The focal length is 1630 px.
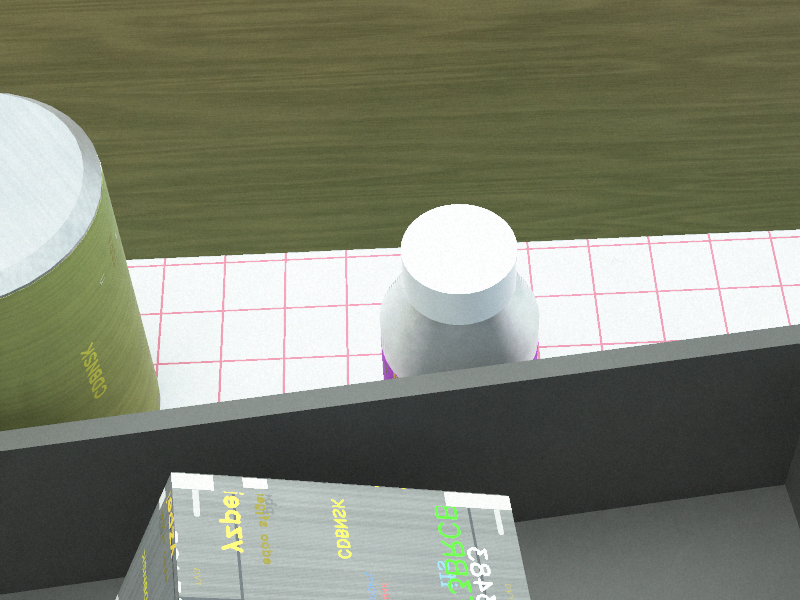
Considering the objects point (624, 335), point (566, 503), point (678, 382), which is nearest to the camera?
point (678, 382)

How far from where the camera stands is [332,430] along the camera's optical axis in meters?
0.42

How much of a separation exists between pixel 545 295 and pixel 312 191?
1.733 feet

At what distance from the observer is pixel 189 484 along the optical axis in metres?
0.38

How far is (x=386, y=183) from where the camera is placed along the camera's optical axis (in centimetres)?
103.7

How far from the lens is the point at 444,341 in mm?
424

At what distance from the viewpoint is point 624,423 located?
1.439 feet

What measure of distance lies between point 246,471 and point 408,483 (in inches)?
1.82

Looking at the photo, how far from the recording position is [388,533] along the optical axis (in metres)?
0.39

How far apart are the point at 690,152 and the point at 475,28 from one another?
0.580 ft

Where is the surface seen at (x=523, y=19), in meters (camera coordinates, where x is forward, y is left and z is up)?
(0.930, -0.070, 0.160)

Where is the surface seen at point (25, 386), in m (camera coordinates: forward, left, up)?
(0.428, 0.098, -0.023)

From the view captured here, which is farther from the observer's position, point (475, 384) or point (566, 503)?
point (566, 503)

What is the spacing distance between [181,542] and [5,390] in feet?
0.28

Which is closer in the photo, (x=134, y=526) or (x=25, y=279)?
(x=25, y=279)

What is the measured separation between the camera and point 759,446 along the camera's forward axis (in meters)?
0.46

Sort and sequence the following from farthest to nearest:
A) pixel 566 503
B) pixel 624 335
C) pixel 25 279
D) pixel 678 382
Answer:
pixel 624 335, pixel 566 503, pixel 678 382, pixel 25 279

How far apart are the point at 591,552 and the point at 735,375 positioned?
0.239 feet

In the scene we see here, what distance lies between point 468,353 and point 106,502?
0.10 meters

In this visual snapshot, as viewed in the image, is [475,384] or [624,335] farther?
[624,335]

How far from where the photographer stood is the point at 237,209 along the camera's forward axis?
1.05 metres

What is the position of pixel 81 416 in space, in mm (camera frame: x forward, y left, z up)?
(450, 88, -32)

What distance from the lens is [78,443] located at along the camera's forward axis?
1.345 ft
